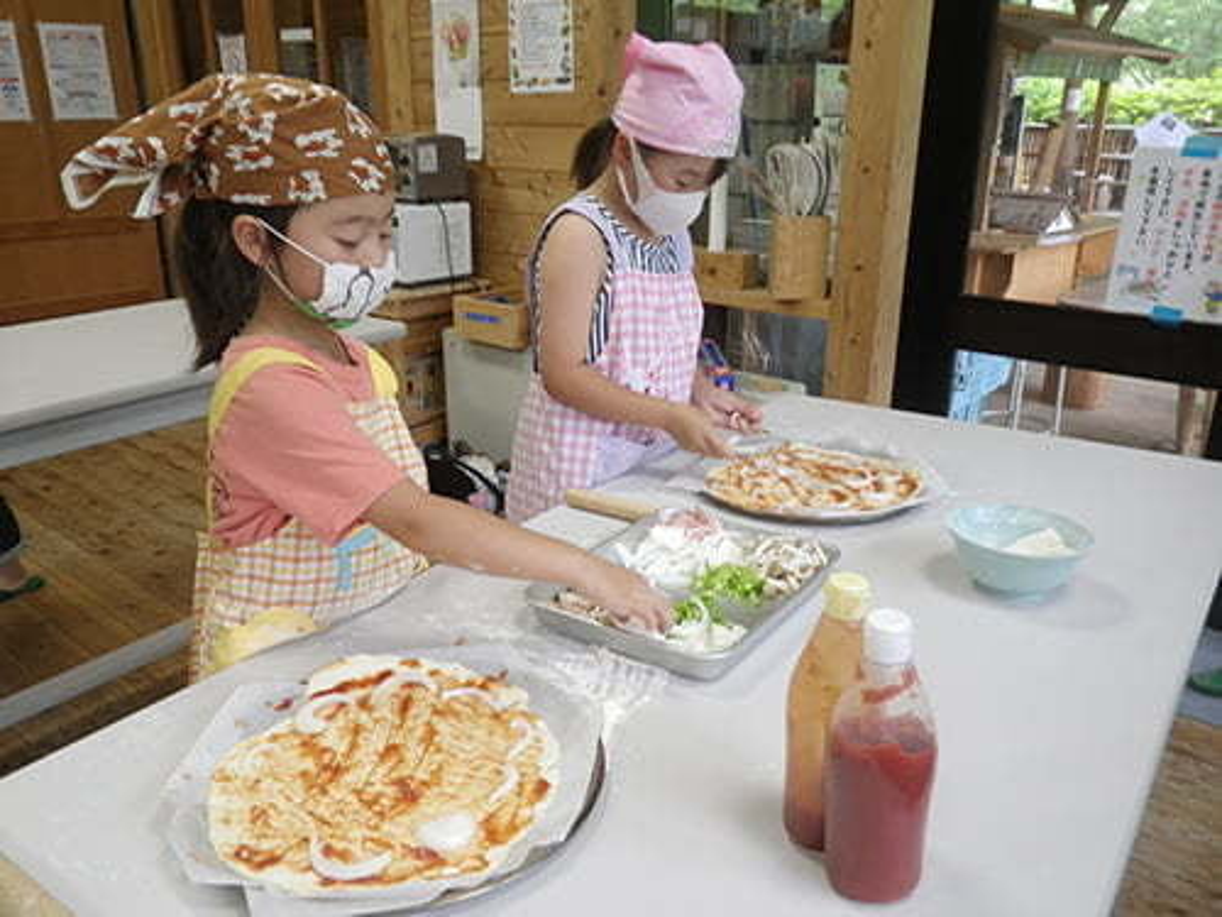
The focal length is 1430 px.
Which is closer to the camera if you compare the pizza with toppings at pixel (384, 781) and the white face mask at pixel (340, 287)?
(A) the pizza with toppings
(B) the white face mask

A

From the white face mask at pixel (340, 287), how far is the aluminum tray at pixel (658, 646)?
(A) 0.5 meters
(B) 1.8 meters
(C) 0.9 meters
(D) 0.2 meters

A

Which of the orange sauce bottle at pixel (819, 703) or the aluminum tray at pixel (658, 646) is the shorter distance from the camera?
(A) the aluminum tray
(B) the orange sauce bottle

B

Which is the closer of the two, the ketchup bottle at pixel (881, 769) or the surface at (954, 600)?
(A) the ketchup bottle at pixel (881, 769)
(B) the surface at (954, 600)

A

